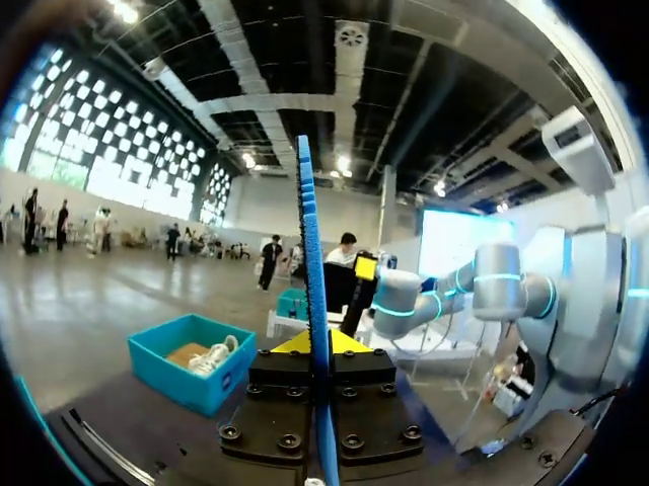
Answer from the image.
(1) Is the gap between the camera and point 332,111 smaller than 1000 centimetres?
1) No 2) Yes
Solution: 2)
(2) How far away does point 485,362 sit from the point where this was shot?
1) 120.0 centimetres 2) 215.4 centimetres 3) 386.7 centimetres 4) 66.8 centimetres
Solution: 2)
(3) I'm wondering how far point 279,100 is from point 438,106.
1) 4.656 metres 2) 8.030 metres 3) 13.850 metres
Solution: 1)
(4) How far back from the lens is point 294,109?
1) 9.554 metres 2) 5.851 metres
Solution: 2)
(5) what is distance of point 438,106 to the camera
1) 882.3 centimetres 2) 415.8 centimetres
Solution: 2)
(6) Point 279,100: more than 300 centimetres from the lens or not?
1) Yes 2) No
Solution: 1)
